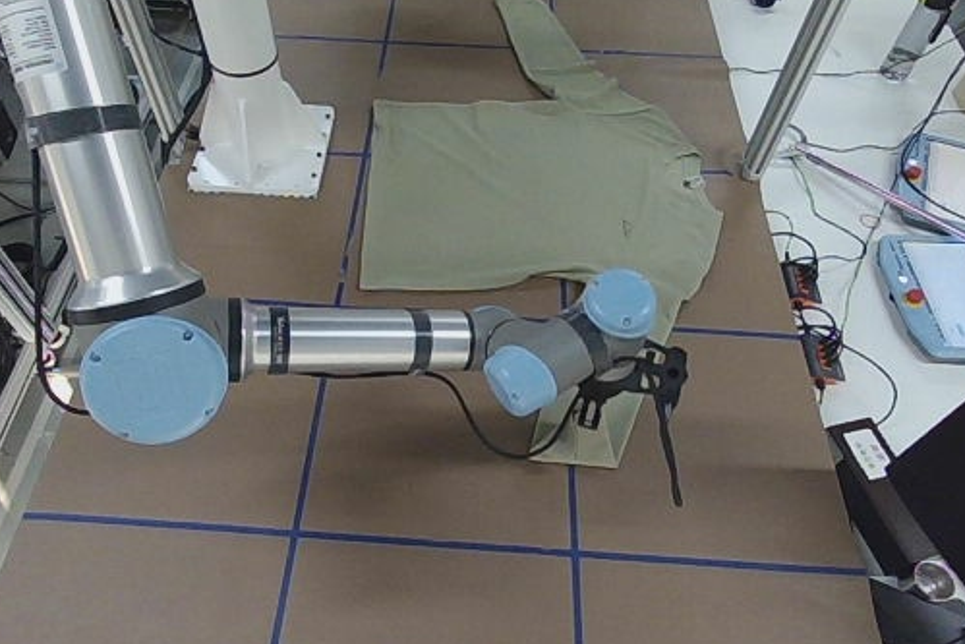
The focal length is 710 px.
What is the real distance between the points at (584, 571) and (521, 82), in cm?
110.5
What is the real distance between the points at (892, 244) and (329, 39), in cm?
131.6
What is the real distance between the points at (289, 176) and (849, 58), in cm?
150.1
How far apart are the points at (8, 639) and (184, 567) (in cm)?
23.2
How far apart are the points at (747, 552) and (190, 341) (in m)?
0.821
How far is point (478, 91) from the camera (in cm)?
160.7
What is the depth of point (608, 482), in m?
1.065
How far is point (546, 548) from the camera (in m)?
1.009
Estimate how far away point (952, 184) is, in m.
1.832
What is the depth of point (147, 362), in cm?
58.6
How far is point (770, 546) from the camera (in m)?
1.012
